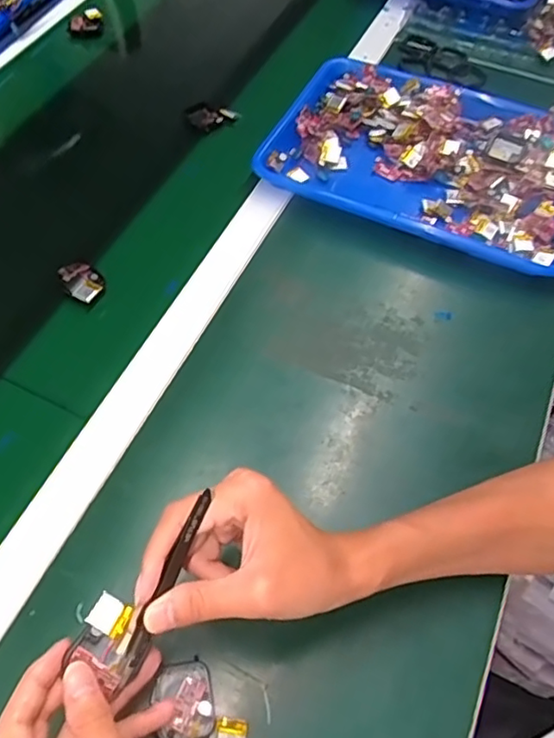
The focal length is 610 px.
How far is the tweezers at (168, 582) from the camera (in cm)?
34.0
